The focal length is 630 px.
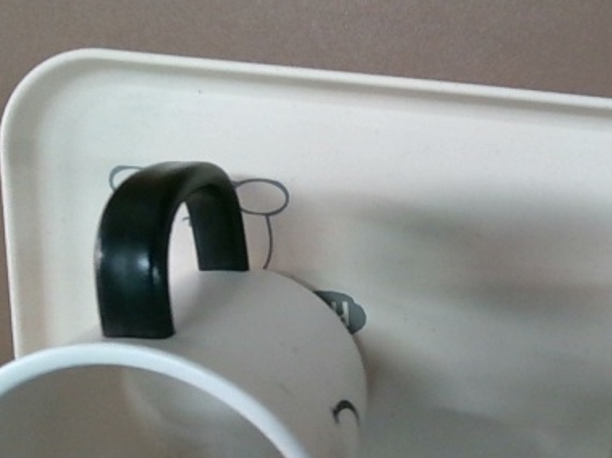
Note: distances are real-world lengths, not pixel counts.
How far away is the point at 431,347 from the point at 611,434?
0.070 metres

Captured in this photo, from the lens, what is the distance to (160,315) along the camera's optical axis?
0.460 ft

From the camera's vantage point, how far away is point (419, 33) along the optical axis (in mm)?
190

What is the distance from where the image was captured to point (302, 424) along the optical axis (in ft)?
0.457

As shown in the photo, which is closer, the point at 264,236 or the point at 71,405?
the point at 71,405

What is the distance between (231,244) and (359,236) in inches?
1.60

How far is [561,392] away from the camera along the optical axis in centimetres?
20.1

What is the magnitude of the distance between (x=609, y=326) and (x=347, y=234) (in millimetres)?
91

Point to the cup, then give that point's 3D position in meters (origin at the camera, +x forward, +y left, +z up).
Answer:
(217, 357), at (0.140, 0.019, -0.028)

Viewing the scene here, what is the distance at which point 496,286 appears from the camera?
0.198 meters

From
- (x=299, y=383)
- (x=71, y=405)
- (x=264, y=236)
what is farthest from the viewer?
(x=264, y=236)

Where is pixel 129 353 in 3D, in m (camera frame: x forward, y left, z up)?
(0.134, 0.036, -0.026)

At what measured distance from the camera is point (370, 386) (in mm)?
212

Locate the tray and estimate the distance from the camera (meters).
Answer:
(515, 145), 0.188 meters

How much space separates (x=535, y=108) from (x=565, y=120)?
10mm

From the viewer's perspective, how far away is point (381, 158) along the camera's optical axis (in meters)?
0.197

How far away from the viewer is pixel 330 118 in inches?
7.78

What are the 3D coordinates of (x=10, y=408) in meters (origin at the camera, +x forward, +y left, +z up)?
(0.157, 0.070, -0.043)

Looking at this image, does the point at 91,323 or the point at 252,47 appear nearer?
the point at 252,47
